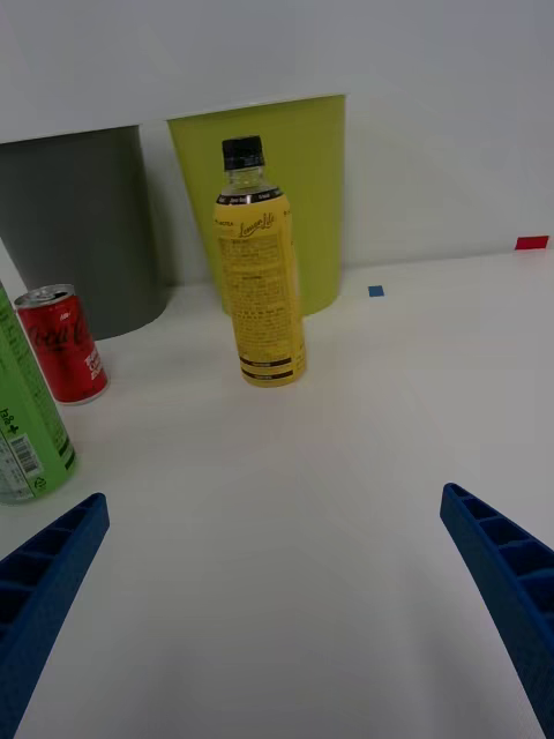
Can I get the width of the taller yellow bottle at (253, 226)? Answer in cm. roughly 6.1 centimetres
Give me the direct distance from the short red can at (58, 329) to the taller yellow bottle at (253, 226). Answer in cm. That's roughly 19.5 centimetres.
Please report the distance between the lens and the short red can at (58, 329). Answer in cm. Maybe 39.4 centimetres.
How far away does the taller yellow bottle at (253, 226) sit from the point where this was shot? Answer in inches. Roughly 13.5 inches from the viewpoint.
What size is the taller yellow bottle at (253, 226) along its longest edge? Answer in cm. My estimate is 20.4 centimetres.
